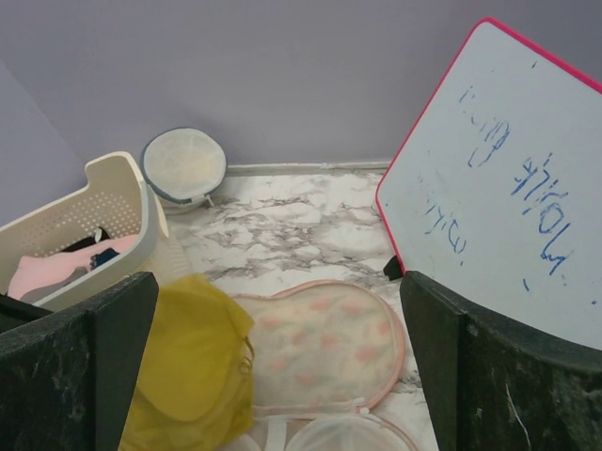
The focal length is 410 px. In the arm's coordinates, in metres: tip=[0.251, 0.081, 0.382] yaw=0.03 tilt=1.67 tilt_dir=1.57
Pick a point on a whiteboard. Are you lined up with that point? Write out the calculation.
Whiteboard: at (533, 190)
Where the gripper would land if lowered vertically: below the picture
Gap right in the picture ≈ 0.194 m
Gap up in the picture ≈ 0.198 m
Picture right, in the arm's axes = (cos(yaw), sin(yaw)) = (cos(0.03), sin(0.03)) = (1.000, 0.030)
Picture up, in the arm's axes = (-sin(yaw), cos(yaw)) = (-0.030, 1.000)
Move = gap right * picture right + gap up * picture up = 0.194 * (1.000, 0.030) + 0.198 * (-0.030, 1.000) = (0.188, 0.204) m
Goal = tip + move = (0.251, 0.081) + (0.188, 0.204) = (0.439, 0.285) m
Length of the move = sqrt(0.188^2 + 0.204^2) = 0.277 m
Lined up (within 0.02 m)? 0.277 >= 0.02, so no
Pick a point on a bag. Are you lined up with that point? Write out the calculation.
Bag: at (190, 412)
Where the gripper would land if lowered vertically: below the picture
Gap right in the picture ≈ -0.153 m
Gap up in the picture ≈ 0.055 m
Picture right, in the arm's axes = (cos(yaw), sin(yaw)) = (cos(0.03), sin(0.03)) = (1.000, 0.030)
Picture up, in the arm's axes = (-sin(yaw), cos(yaw)) = (-0.030, 1.000)
Move = gap right * picture right + gap up * picture up = -0.153 * (1.000, 0.030) + 0.055 * (-0.030, 1.000) = (-0.155, 0.050) m
Goal = tip + move = (0.251, 0.081) + (-0.155, 0.050) = (0.096, 0.131) m
Length of the move = sqrt((-0.155)^2 + 0.050^2) = 0.163 m
Lined up (within 0.02 m)? 0.163 >= 0.02, so no
